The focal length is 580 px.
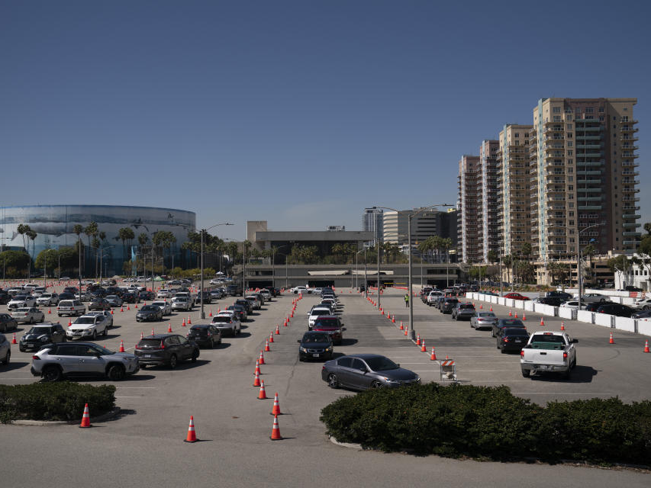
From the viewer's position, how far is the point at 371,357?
20.3 m

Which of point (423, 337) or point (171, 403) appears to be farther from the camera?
point (423, 337)

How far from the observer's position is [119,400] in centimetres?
1866

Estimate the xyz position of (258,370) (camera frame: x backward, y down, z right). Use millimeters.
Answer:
(-21775, 4812, -2542)

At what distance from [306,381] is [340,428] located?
28.2 ft

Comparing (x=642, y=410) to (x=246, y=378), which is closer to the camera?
(x=642, y=410)

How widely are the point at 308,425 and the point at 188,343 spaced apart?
1330 centimetres

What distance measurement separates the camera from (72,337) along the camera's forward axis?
35.9 m

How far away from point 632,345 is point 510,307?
104ft

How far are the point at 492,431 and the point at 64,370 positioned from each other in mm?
16696

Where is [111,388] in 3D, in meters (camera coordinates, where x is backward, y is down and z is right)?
(-16.69, 4.21, -6.24)

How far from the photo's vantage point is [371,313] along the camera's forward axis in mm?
58263

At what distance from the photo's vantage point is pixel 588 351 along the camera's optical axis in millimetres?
30935

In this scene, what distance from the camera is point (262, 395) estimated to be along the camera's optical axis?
61.7ft

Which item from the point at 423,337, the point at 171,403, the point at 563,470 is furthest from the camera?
the point at 423,337

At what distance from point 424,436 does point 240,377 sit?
1181cm

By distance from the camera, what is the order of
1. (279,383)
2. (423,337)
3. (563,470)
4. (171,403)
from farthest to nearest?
(423,337)
(279,383)
(171,403)
(563,470)

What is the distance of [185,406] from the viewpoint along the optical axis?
58.2 ft

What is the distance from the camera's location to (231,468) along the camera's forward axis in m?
11.5

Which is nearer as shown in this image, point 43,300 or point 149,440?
point 149,440

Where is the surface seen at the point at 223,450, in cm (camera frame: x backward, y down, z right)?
(-1285, 461, -229)

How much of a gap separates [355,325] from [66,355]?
27200mm

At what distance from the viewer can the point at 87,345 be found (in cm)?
2273
